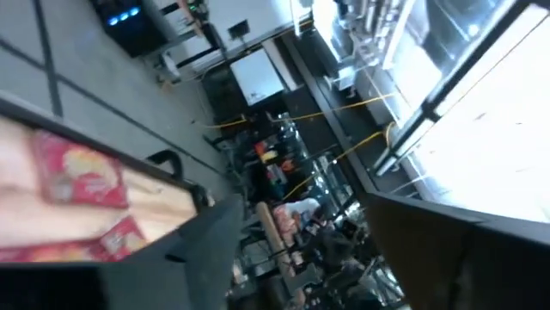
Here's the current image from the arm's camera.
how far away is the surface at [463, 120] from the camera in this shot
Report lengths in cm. 322.0 centimeters
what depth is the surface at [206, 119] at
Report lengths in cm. 432.1 centimeters
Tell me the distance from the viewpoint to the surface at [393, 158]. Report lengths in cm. 426.4 centimeters
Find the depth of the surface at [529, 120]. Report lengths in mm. 2534 millimeters
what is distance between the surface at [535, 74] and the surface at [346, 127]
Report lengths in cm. 244.3 centimeters
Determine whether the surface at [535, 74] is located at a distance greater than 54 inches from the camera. yes
